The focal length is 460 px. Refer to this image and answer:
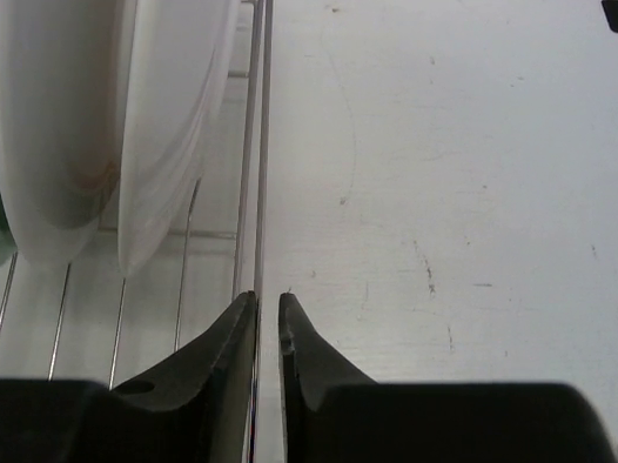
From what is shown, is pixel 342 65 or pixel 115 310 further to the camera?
pixel 342 65

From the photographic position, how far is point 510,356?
0.848 ft

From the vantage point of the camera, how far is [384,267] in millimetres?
274

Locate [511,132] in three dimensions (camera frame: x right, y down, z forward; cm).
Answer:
(13.7, -6.7, 32.0)

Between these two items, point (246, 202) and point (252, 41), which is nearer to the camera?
point (246, 202)

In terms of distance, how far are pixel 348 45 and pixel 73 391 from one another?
1.122ft

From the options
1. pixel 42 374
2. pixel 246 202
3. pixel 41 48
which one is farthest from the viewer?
pixel 246 202

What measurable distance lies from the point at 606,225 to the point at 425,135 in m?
0.126

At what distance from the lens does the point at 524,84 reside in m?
0.338

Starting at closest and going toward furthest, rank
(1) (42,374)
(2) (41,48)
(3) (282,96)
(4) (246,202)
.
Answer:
(2) (41,48), (1) (42,374), (4) (246,202), (3) (282,96)

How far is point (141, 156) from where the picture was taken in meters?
0.136

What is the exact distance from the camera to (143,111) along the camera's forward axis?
0.129 metres

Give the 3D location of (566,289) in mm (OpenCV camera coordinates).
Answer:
(153, 35, 277)

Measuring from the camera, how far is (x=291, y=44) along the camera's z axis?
33.5 centimetres

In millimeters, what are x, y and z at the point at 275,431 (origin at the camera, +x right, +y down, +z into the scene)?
(-17, 104, 232)

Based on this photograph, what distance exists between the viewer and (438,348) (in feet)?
0.843

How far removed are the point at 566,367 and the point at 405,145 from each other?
16.3 cm

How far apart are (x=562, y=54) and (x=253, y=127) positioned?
9.29 inches

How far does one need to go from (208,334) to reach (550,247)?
0.824ft

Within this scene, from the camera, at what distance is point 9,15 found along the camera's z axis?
0.111m

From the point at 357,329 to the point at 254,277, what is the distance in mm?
66

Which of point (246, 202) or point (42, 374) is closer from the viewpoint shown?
point (42, 374)

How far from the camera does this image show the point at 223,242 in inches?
10.68
